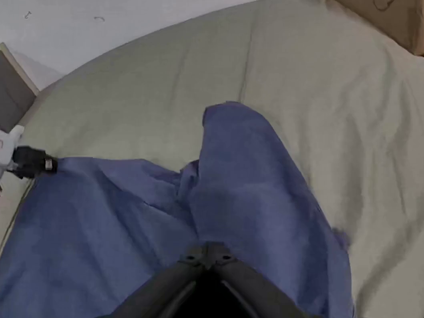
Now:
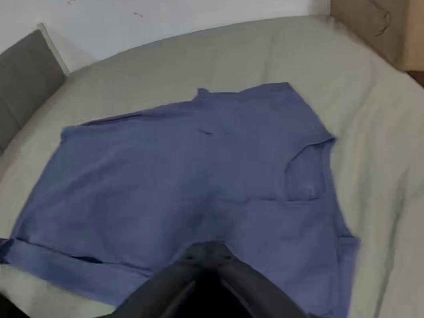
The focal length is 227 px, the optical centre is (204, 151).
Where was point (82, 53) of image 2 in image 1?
[48, 69]
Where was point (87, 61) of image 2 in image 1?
[54, 77]
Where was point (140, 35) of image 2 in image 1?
[105, 40]
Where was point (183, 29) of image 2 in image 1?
[151, 27]
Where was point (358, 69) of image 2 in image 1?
[367, 56]
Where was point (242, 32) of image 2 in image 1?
[216, 22]
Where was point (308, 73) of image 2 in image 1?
[304, 67]
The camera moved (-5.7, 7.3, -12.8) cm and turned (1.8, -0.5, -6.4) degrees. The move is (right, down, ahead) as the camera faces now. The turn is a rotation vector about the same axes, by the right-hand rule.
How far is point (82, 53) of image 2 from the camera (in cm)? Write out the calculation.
Same point in image 1: (48, 69)
Lens distortion: too large to triangulate
Estimated depth ≈ 113.8 cm
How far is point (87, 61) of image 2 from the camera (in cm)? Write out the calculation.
Same point in image 1: (54, 77)
Lens distortion: too large to triangulate
Estimated depth ≈ 117.7 cm
